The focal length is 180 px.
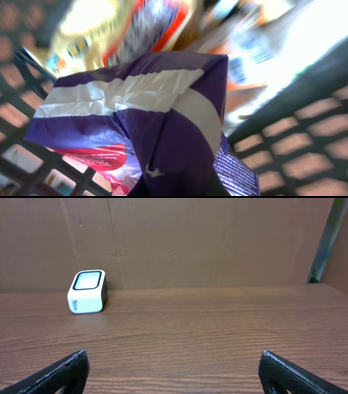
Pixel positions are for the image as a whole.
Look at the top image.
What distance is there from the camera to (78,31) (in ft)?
0.492

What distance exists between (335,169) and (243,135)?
0.276ft

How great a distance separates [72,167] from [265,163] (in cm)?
18.2

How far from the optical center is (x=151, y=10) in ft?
0.411

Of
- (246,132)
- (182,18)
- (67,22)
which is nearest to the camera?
(182,18)

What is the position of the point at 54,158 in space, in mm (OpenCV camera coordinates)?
(-104, 51, 151)

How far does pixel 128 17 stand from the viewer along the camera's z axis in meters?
0.134

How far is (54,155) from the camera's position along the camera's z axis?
151 millimetres

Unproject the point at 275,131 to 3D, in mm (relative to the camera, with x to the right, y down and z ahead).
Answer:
(105, 34, 182)

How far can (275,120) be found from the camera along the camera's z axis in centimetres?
18.8

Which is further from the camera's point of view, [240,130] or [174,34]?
[240,130]

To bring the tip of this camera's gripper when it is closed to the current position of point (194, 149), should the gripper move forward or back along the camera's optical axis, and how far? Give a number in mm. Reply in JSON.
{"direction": "back", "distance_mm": 20}

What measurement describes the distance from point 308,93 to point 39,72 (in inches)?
10.17

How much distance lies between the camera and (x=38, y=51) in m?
0.159

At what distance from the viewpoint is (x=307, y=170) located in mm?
144

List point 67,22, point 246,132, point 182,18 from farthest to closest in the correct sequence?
1. point 246,132
2. point 67,22
3. point 182,18

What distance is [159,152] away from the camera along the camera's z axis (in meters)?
0.073

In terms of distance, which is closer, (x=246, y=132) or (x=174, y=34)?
(x=174, y=34)

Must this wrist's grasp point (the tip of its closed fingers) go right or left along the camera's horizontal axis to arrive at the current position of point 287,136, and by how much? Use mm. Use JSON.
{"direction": "right", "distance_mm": 111}

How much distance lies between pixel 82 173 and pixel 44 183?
30 mm

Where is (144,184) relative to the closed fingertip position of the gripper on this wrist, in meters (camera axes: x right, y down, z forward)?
(-0.009, -0.004, -0.035)

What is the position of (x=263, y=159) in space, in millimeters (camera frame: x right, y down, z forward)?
(89, 60, 175)

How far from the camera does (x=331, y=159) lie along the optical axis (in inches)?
5.40

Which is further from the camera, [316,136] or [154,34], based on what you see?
[316,136]

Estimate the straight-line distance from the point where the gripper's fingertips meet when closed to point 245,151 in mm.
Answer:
129

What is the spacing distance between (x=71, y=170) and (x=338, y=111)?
24.2 cm
